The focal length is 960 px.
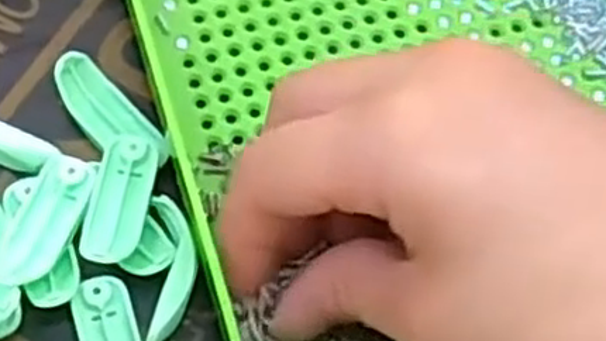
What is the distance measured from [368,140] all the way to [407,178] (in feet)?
0.038

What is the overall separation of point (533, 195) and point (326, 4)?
12.7 centimetres

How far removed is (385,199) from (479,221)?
0.061ft

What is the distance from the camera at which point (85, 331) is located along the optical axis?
248 millimetres

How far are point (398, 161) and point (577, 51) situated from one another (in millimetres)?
125

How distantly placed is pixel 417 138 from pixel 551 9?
12.6cm

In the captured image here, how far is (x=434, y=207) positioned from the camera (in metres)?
0.188

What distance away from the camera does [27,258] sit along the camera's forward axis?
0.247 metres

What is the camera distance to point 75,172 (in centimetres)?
26.0

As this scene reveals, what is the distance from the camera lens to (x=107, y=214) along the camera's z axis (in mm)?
256

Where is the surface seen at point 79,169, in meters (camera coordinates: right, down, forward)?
(-0.061, 0.000, 0.260)

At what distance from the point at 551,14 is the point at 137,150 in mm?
131

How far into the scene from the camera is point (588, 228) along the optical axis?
182 millimetres

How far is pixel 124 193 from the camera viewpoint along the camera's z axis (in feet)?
0.851

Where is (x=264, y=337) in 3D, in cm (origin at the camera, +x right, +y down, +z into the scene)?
(-1.0, 4.1, 23.7)

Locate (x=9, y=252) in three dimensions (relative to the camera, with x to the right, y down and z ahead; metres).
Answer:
(-0.077, 0.021, 0.247)

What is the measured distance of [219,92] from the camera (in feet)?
0.908

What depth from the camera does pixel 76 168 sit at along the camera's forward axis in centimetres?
26.0
